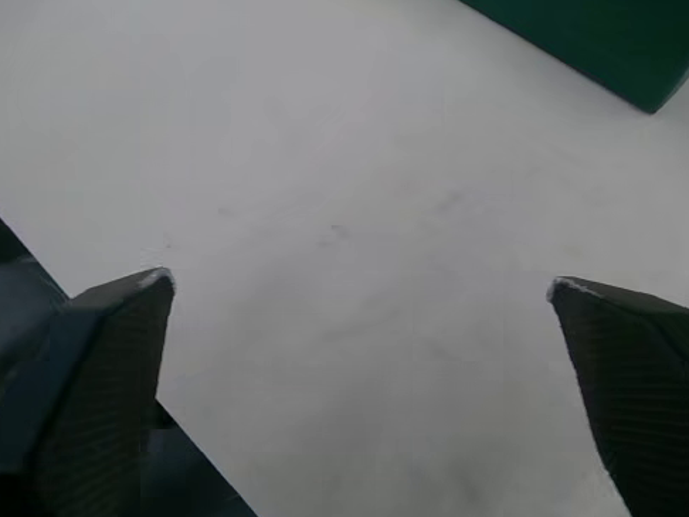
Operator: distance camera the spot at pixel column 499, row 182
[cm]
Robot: 15.9 centimeters
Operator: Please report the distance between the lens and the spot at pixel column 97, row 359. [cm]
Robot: 6.6 centimeters
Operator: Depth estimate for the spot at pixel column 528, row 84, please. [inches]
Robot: 6.7 inches
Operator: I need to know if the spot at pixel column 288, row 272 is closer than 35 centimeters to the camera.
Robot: Yes
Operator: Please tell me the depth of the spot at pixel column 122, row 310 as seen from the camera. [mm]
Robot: 75 millimeters
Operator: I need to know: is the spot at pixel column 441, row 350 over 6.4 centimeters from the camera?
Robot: Yes
